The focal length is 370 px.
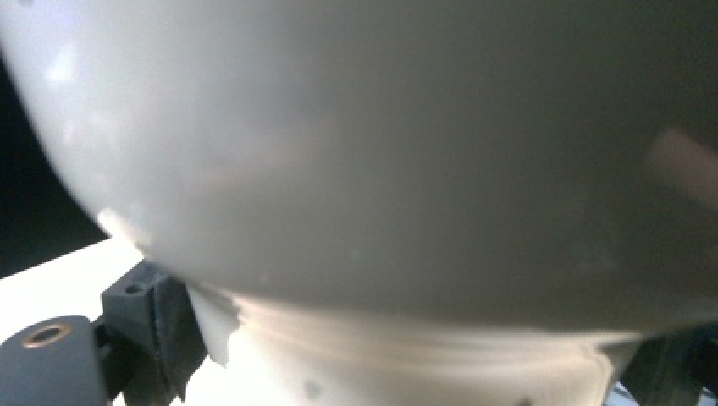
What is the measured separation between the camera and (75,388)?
0.052 m

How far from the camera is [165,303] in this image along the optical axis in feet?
0.223

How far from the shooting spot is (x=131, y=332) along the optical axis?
0.216 ft

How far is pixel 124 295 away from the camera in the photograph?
0.065 metres

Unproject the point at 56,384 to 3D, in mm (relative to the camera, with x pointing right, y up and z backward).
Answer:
(-43, -26, -53)

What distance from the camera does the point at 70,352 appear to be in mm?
58

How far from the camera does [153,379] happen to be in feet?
0.221

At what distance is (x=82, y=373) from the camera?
55 millimetres

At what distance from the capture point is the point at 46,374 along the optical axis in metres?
0.054

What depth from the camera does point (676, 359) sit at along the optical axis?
67 millimetres

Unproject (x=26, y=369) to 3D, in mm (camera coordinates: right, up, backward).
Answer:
(-50, -25, -55)
